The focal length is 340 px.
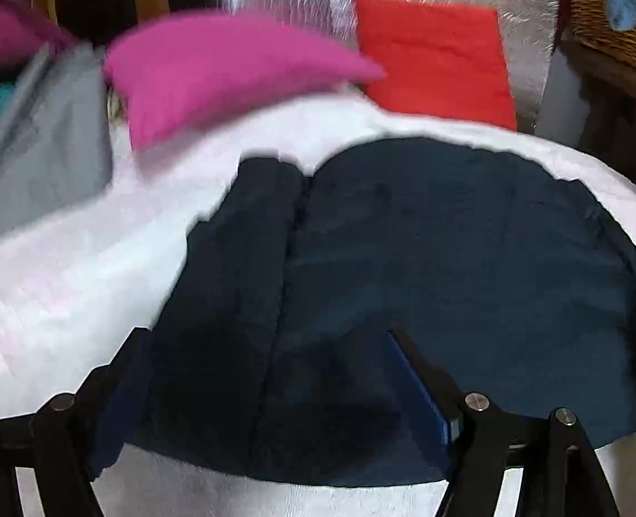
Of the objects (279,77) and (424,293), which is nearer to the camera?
(424,293)

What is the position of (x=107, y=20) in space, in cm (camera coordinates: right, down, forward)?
(-50.3, -59.7, 57.9)

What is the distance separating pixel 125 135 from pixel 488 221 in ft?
1.753

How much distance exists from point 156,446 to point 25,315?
226 millimetres

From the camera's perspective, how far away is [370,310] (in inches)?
7.42

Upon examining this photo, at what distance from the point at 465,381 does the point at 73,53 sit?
773 millimetres

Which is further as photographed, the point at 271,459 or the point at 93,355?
the point at 93,355

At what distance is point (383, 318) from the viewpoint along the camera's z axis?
0.185 metres

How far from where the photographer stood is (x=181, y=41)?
0.408 metres

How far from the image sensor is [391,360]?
0.104m

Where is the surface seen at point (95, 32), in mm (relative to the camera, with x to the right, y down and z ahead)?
(-547, -584, 597)

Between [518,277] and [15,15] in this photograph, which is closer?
[518,277]

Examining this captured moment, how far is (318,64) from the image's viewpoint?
47.1 centimetres

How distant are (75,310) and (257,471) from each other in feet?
0.760

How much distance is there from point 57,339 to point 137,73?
375 mm

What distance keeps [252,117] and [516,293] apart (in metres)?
0.446

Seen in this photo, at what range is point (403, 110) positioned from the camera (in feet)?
2.206

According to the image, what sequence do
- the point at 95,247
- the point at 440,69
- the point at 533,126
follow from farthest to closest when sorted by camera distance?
1. the point at 533,126
2. the point at 440,69
3. the point at 95,247

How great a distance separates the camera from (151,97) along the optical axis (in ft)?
1.213

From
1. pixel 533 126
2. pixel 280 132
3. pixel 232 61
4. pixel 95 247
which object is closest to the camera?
pixel 95 247

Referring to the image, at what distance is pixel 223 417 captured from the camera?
0.526 ft

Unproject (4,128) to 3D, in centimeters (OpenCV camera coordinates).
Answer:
(-48.7, -20.4, 34.1)

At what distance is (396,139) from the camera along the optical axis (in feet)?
1.073
